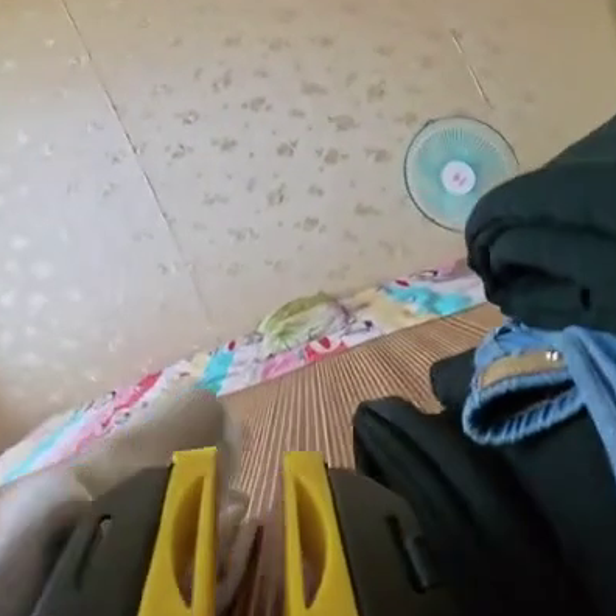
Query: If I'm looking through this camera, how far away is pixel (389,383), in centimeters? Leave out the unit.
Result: 77.3
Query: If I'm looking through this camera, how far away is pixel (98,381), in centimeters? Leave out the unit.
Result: 208.2
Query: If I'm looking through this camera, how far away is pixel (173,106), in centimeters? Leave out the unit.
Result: 198.8
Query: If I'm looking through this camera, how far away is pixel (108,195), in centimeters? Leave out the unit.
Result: 201.7
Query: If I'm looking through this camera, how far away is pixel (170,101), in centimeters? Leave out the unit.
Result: 198.6
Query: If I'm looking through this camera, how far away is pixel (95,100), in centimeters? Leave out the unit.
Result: 196.9
